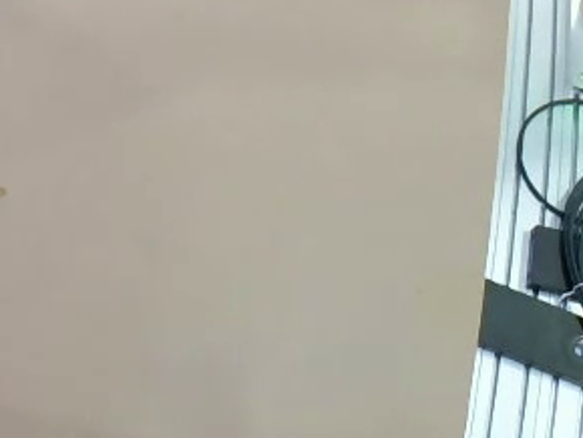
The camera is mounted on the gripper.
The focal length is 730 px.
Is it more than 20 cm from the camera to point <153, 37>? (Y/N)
Y
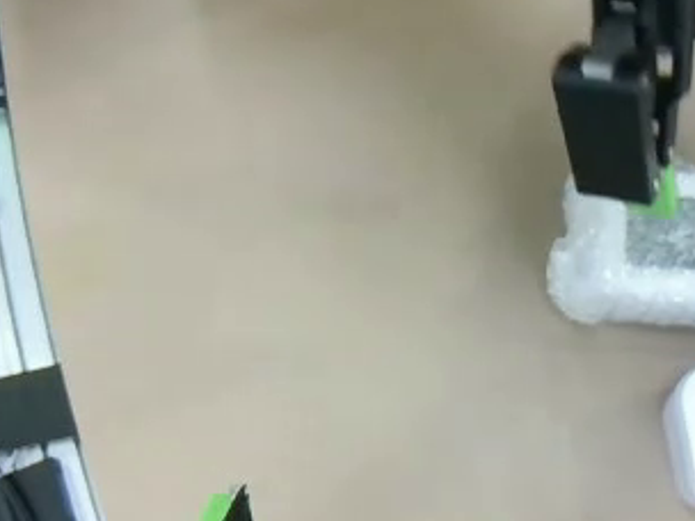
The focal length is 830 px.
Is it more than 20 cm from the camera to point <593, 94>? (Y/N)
Y
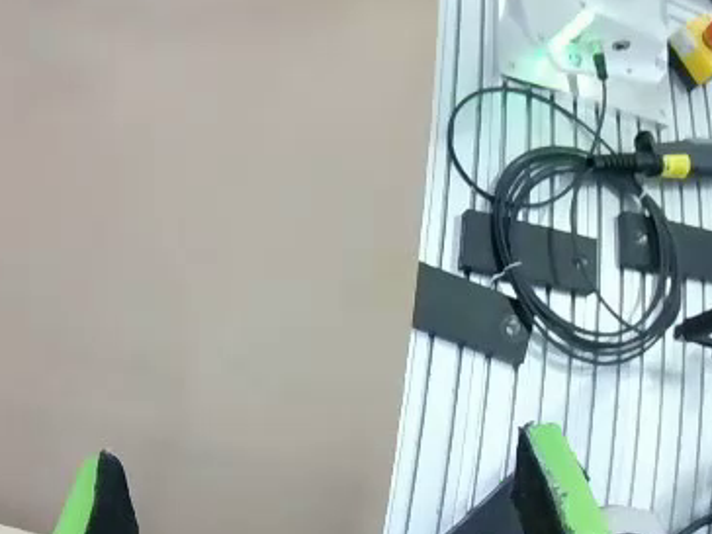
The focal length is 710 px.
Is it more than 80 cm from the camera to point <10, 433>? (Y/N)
N
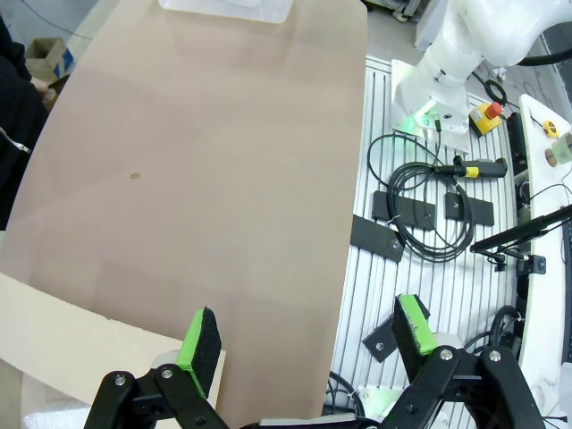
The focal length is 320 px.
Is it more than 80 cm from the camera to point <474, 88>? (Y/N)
Y
